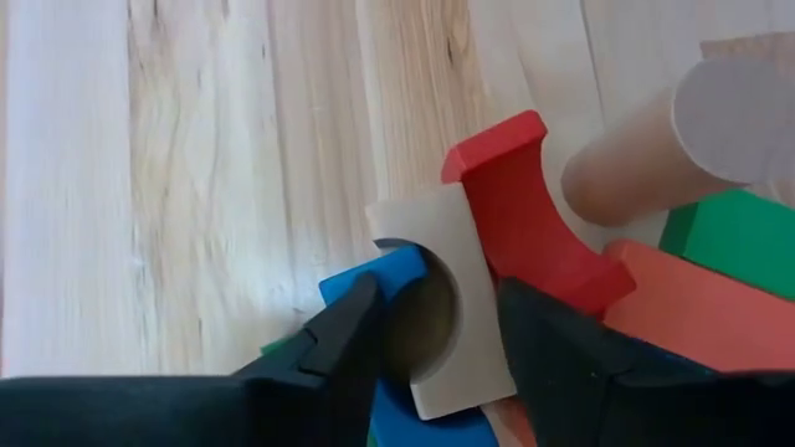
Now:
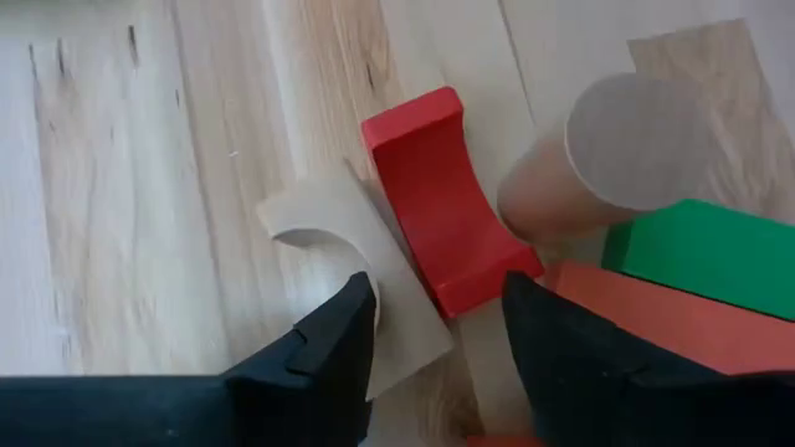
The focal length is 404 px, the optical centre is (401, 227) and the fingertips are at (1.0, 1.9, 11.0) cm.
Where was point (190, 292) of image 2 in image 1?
[258, 236]
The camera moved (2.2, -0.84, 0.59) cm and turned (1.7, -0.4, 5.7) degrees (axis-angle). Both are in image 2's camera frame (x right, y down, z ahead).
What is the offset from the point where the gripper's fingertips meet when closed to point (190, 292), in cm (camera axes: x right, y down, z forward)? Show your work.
Same point in image 1: (258, 236)
Lens distortion: small
Without the rotation = (258, 236) rotated by (-1.7, 0.4, -5.7) degrees = (263, 262)
Parallax in x = 263 - 190 = 73 px
Pixels from centre = 263 - 401 = -138 px
Depth = (focal length · move right - pixels from centre · move ahead) / parallax = (404 · 2.2 - (-138) · 0.59) / 73 = (888.8 - (-81.42)) / 73 = 970.22 / 73 = 13.3 cm
Right of the camera = (x - centre x) · depth / focal length = (190 - 401) · 13.3 / 404 = -6.9 cm
Down from the camera = (y - centre y) · depth / focal length = (292 - 227) · 13.3 / 404 = 2.1 cm
Offset = (right, down, depth) - fingertips = (-6.9, 2.1, 13.3) - (1.0, 1.9, 11.0) = (-7.9, 0.2, 2.3) cm
Between the fingers? no
